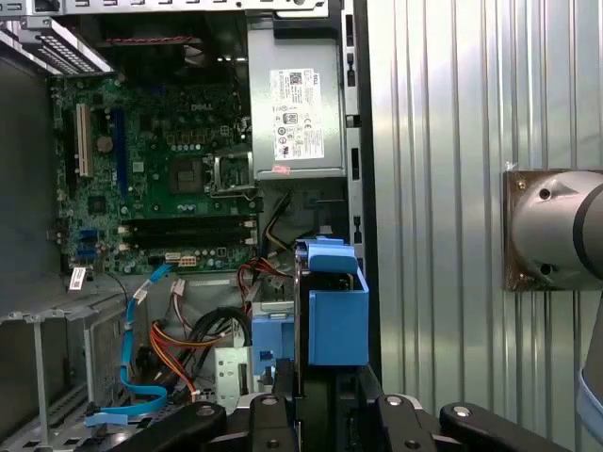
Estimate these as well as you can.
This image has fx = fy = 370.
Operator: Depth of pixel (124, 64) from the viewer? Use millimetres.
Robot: About 354 mm from the camera.
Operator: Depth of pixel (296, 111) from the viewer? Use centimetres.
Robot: Depth: 31.9 cm.
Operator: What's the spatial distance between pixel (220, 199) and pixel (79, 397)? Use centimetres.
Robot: Around 27.3 cm, point to point.
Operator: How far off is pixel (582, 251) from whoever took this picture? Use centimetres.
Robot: Depth: 38.8 cm.
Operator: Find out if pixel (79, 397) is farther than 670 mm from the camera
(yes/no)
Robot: No.
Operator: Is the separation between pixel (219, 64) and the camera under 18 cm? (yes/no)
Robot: No.
